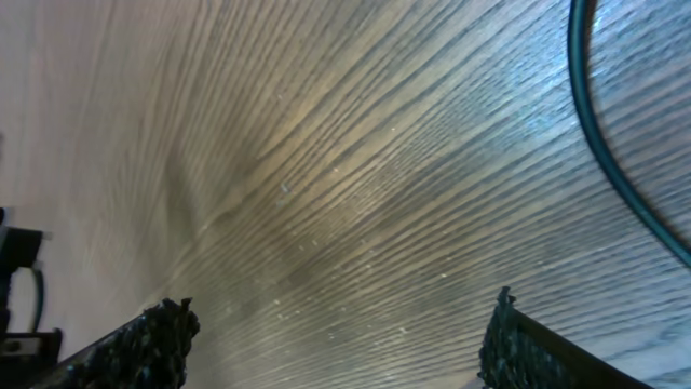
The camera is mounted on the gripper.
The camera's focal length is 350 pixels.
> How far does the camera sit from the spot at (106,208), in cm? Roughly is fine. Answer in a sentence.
In camera coordinates, the spot at (106,208) has a depth of 41 cm.
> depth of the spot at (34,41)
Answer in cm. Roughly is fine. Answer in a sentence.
The spot at (34,41) sits 44 cm from the camera.
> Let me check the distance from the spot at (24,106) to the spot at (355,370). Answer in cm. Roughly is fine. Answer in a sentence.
The Euclidean distance from the spot at (24,106) to the spot at (355,370) measures 62 cm.
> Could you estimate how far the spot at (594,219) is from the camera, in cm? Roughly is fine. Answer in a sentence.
Seen from the camera, the spot at (594,219) lies at a depth of 13 cm.
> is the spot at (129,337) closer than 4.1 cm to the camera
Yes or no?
No
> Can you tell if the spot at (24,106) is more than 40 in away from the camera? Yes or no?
No
